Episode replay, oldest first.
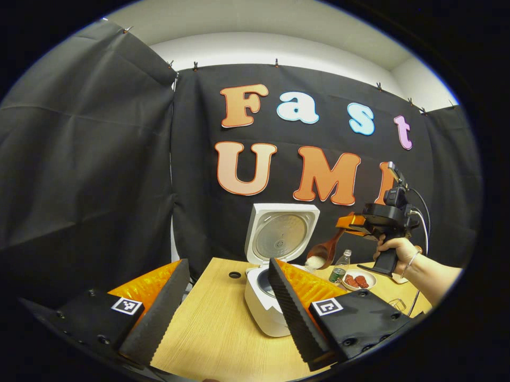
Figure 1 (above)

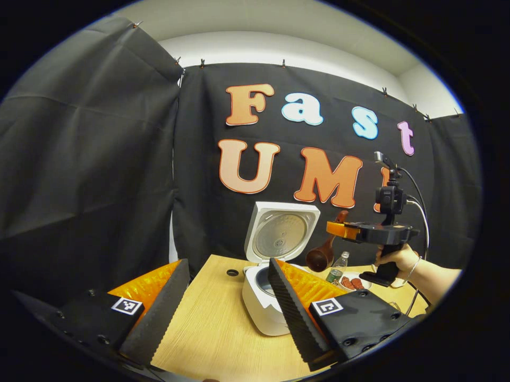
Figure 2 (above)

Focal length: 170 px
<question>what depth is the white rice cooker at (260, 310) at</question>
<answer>roughly 36.0 cm</answer>
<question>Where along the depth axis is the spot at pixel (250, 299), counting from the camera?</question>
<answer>roughly 43.2 cm</answer>
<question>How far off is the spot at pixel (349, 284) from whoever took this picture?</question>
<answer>roughly 61.0 cm</answer>
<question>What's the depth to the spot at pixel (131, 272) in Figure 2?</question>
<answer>roughly 57.9 cm</answer>
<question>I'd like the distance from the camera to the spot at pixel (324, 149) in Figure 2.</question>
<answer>roughly 83.4 cm</answer>
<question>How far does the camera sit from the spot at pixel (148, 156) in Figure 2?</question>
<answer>roughly 71.0 cm</answer>
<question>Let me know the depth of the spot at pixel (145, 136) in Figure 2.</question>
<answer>roughly 65.2 cm</answer>
